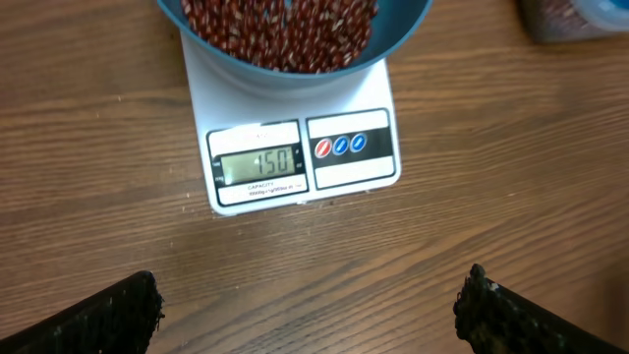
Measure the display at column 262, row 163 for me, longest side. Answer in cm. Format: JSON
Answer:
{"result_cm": 5.2}
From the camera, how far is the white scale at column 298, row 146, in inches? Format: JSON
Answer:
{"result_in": 9.5}
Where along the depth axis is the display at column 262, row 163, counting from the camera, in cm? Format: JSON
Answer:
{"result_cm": 23.7}
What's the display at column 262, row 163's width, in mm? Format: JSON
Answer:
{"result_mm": 20}
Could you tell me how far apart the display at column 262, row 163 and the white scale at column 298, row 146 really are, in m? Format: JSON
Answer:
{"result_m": 0.030}
